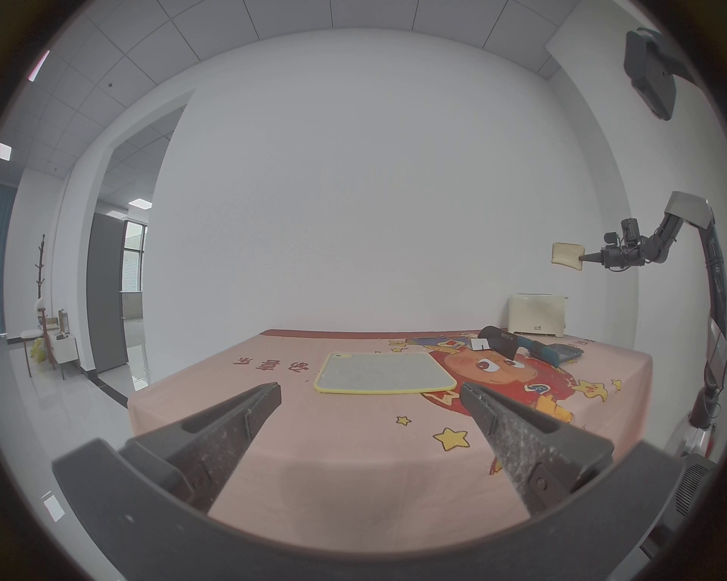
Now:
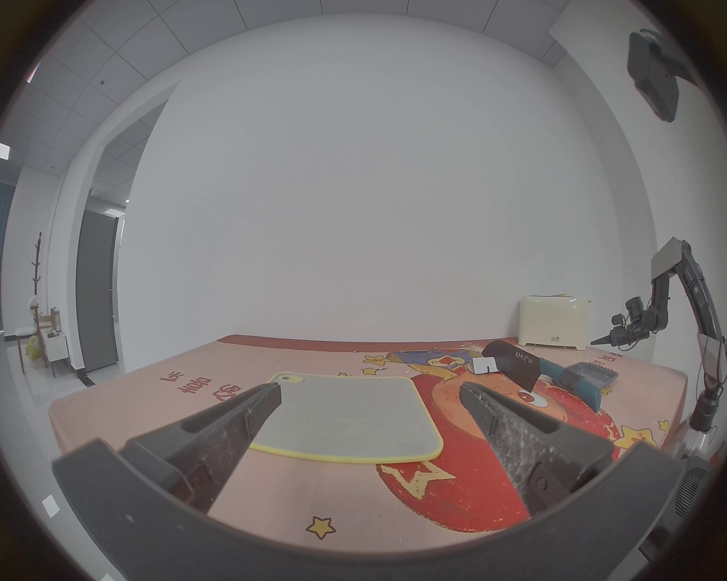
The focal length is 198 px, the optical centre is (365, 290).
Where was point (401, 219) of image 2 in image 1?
[413, 232]
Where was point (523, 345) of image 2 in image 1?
[511, 333]
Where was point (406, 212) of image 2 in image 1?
[417, 227]
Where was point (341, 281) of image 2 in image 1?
[365, 283]
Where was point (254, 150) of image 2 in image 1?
[284, 168]
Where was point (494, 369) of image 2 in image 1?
[487, 347]
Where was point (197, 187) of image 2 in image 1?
[230, 198]
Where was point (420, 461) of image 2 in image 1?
[444, 390]
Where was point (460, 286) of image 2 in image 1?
[460, 287]
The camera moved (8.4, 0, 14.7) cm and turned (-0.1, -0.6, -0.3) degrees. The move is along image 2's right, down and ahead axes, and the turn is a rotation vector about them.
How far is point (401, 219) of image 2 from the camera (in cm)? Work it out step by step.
Same point in image 1: (413, 232)
Lens distortion: small
Without the rotation = (413, 232) rotated by (0.1, 0.6, 0.3) degrees = (416, 232)
Parallax in x = 416 − 401 = 15 px
Pixels from centre = 416 − 365 = 51 px
Depth = (focal length × move right − pixels from centre × move ahead) ÷ parallax = (198 × 8.4 − 51 × 14.7) ÷ 15 = (1663.2 − 749.7) ÷ 15 = 913.5 ÷ 15 = 60.9 cm
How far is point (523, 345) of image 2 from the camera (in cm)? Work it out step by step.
Same point in image 1: (511, 333)
Lens distortion: too large to triangulate
Depth ≈ 51.9 cm
